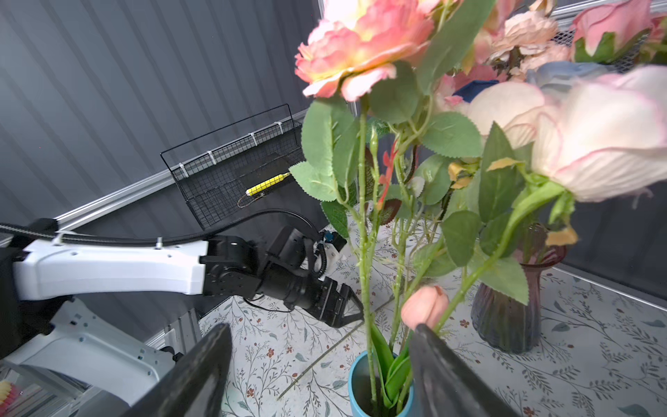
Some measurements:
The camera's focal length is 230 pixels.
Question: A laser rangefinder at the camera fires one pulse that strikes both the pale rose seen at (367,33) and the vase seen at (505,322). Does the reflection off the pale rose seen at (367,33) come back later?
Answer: No.

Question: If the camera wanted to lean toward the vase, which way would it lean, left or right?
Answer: Right.

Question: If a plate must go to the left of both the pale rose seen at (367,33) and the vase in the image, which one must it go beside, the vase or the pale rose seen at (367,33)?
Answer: The pale rose.

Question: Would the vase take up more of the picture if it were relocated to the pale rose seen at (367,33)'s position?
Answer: Yes.

